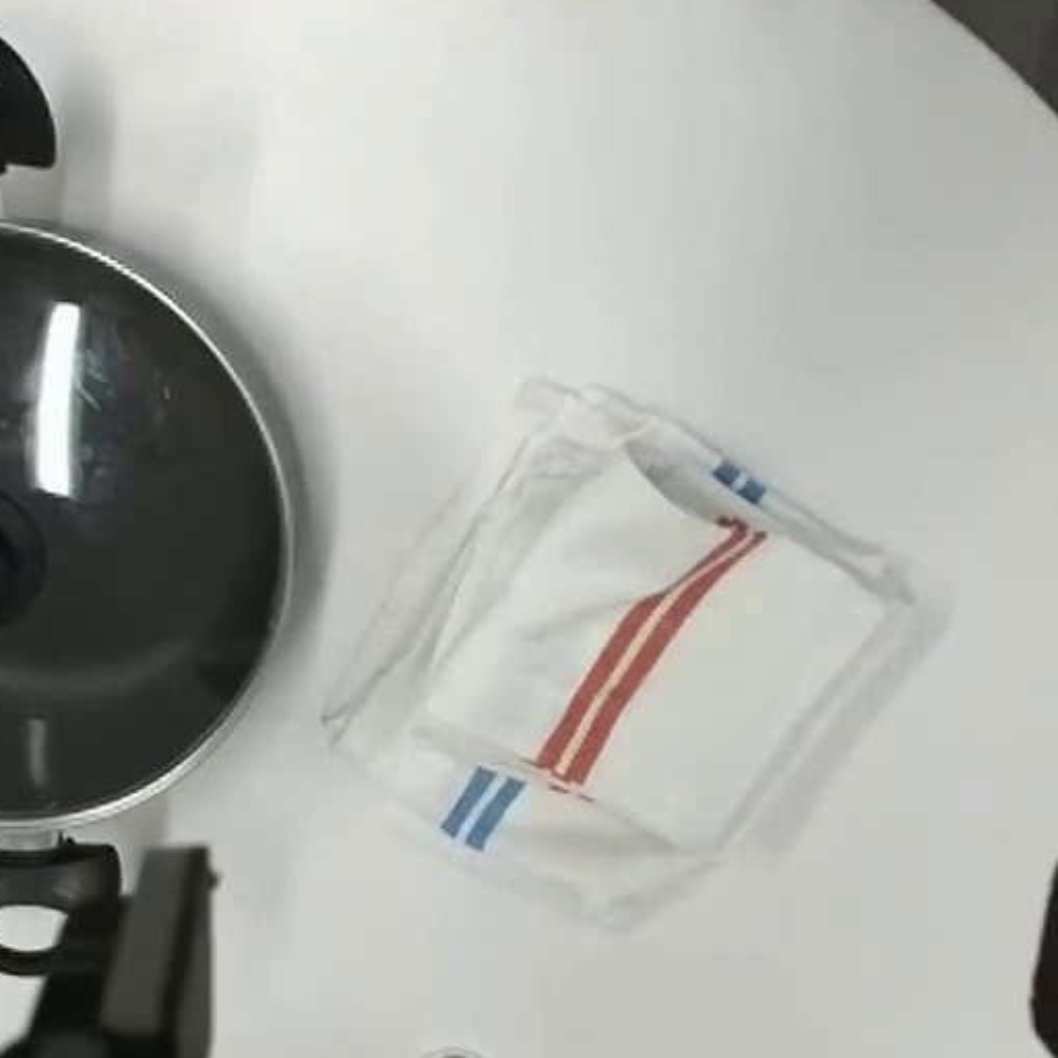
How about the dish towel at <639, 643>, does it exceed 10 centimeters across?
Yes

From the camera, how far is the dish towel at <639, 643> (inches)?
25.9

